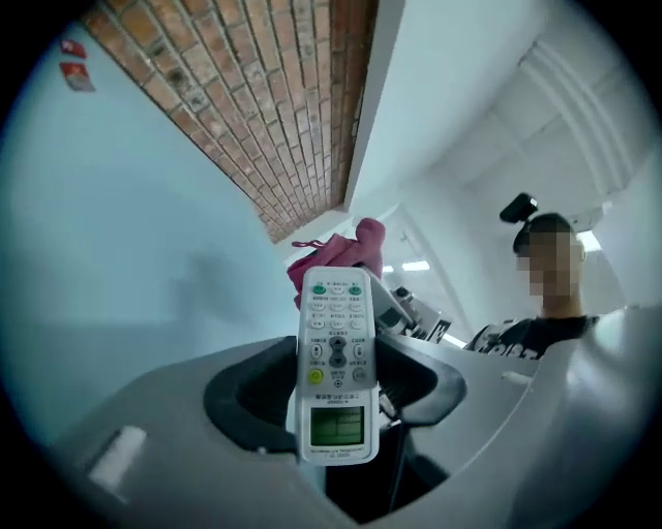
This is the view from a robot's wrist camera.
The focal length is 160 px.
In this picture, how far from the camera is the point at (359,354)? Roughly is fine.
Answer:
approx. 8 centimetres
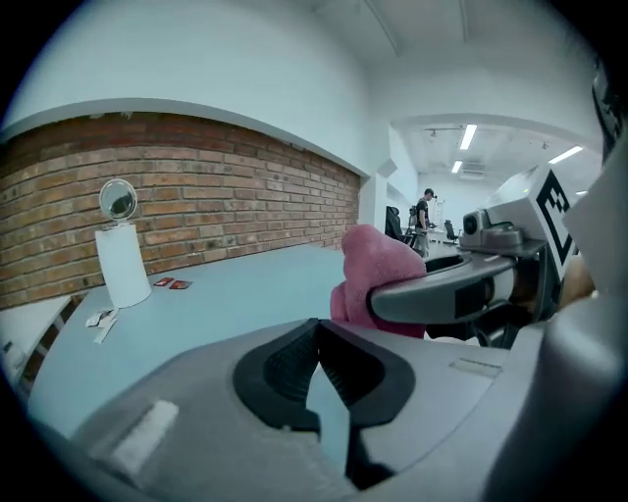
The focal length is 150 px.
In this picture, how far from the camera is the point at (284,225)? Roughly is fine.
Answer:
approx. 91 centimetres
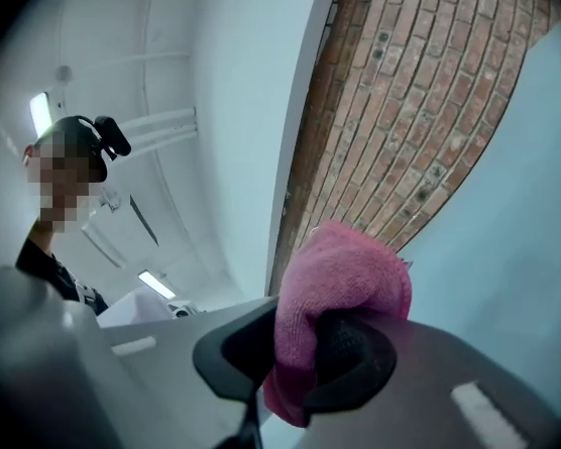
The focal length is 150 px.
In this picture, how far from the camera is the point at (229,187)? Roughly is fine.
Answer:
approx. 130 centimetres
